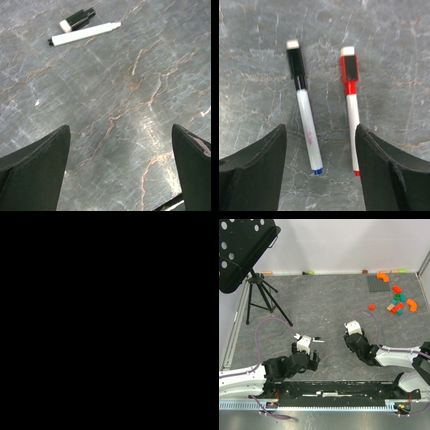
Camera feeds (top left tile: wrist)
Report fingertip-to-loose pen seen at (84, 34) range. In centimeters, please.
12.1 cm
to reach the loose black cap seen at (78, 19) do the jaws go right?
no
